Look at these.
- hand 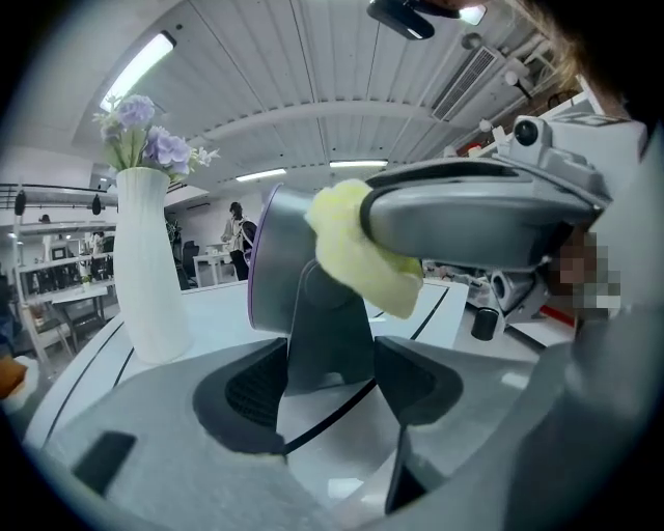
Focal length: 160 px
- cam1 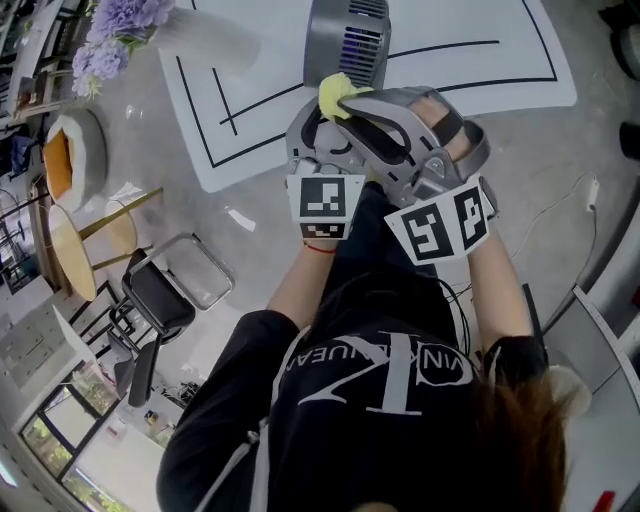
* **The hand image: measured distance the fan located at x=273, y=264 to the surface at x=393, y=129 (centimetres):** 337.6
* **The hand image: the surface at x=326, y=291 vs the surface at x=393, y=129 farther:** surface at x=393, y=129
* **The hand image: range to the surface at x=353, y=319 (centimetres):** 9.8
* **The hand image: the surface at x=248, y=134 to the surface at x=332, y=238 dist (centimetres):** 327.8
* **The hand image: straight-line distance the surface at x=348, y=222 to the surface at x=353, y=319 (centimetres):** 6.2
